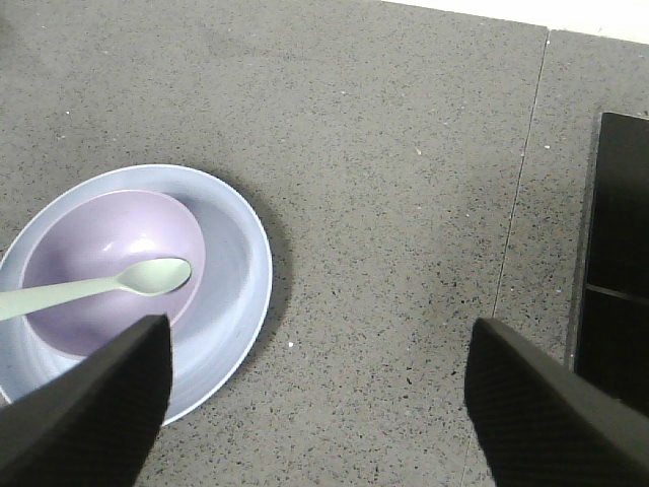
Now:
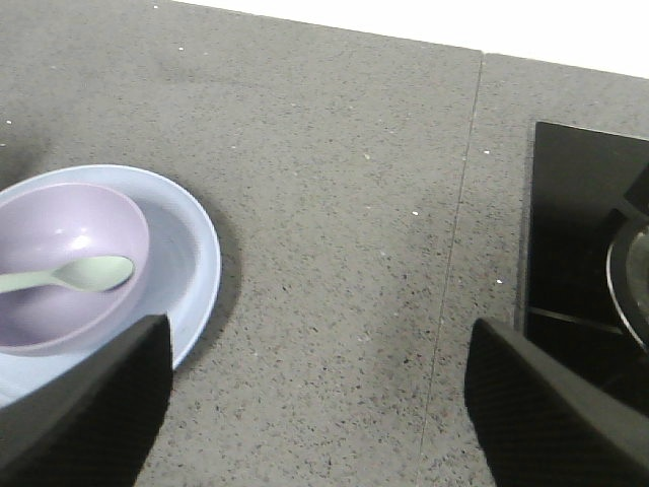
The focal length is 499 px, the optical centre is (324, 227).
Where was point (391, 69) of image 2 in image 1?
[447, 50]
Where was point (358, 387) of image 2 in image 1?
[405, 396]
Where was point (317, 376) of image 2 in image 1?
[366, 384]
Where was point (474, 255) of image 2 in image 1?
[527, 262]
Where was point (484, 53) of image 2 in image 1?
[549, 30]
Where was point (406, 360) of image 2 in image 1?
[453, 372]
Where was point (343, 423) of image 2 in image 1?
[390, 432]
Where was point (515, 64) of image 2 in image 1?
[583, 43]
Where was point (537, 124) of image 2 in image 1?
[604, 115]
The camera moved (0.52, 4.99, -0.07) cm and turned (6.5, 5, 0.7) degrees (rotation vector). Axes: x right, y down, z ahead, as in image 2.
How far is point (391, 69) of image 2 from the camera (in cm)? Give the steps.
In image 1: (447, 50)
Lens distortion: small
Without the rotation = (447, 50) rotated by (-6.5, -5, -0.7) degrees = (397, 113)
Shift in y = 113 − 69 = 44 px
Pixels from centre = 113 − 227 = -114 px
Depth = (focal length × move down − pixels from centre × move ahead) ÷ shift = (499 × 4.99 − (-114) × (-0.07)) ÷ 44 = (2490.01 − 7.98) ÷ 44 = 2482.03 ÷ 44 = 56.4 cm
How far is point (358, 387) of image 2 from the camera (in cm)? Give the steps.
In image 1: (405, 396)
Lens distortion: small
Without the rotation = (405, 396) rotated by (-6.5, -5, -0.7) degrees = (366, 459)
Shift in y = 459 − 387 = 72 px
Pixels from centre = 459 − 227 = 232 px
Depth = (focal length × move down − pixels from centre × move ahead) ÷ shift = (499 × 4.99 − 232 × (-0.07)) ÷ 72 = (2490.01 − (-16.24)) ÷ 72 = 2506.25 ÷ 72 = 34.8 cm
